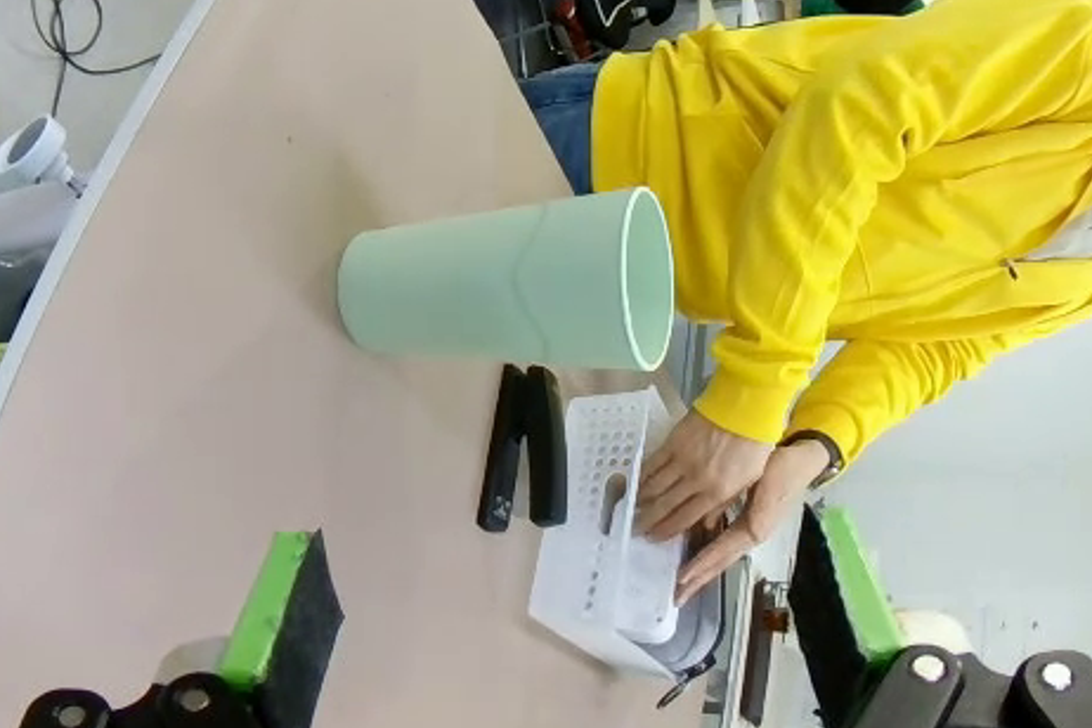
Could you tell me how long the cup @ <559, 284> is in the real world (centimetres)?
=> 17.5 cm
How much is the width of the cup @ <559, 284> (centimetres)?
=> 7.2 cm
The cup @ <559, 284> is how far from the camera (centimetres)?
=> 37.9 cm
